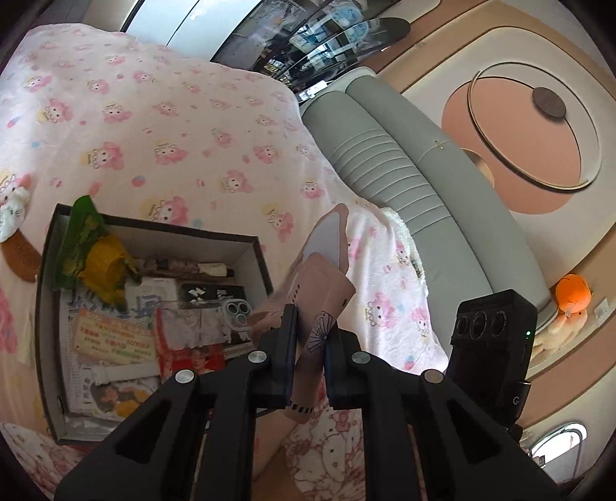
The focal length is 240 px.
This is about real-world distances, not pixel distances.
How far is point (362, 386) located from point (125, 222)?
26.8cm

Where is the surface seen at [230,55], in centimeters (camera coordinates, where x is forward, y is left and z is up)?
(114.9, 50.4, 136.6)

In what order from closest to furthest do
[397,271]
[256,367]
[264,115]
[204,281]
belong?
1. [256,367]
2. [204,281]
3. [397,271]
4. [264,115]

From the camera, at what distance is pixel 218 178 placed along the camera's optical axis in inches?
19.23

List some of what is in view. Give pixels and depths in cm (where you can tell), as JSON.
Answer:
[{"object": "phone case", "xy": [237, 310], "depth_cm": 32.0}, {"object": "comb", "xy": [19, 260]}, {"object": "bed", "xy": [173, 127], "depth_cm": 46.3}, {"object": "green packet", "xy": [79, 231]}, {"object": "box", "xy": [154, 227], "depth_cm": 23.4}]

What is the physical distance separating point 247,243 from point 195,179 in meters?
0.233

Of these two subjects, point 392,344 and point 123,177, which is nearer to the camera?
point 123,177

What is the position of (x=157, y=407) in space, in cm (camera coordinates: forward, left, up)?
(5.1, 4.5, -4.7)

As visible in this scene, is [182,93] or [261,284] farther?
[182,93]

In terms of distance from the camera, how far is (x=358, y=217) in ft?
2.112

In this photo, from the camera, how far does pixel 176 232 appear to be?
0.829ft

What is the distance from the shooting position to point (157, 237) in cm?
24.6

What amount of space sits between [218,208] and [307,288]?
385 mm

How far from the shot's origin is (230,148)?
1.893 ft

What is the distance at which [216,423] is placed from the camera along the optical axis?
0.162 ft

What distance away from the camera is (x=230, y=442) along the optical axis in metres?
0.044

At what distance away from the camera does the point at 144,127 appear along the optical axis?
1.285 feet

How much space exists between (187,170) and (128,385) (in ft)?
1.358
